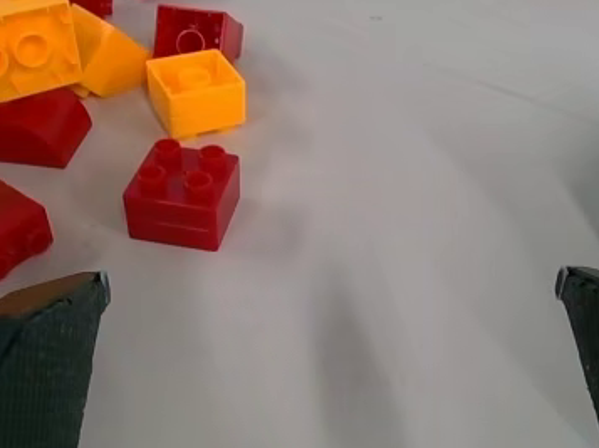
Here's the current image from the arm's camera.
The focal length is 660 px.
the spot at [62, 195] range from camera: 24.0 centimetres
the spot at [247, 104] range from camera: 29.2 centimetres
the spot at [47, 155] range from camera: 24.6 centimetres
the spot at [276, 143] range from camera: 27.2 centimetres
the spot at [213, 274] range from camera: 21.6 centimetres
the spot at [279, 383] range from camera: 18.4 centimetres
